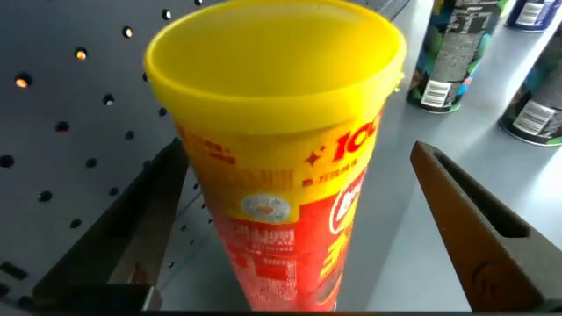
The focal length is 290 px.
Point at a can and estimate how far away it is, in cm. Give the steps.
Location: (463, 21)
Opposite edges: (425, 37), (479, 61)
Span in pixels = √((479 − 425)² + (61 − 37)²) = 59 px
Real span ≈ 6.5 cm
Depth = focal length × real span / span in pixels = 290 × 6.5 / 59 = 31.9 cm
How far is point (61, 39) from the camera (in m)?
0.125
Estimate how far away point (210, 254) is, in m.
0.258
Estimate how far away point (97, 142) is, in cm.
15.4
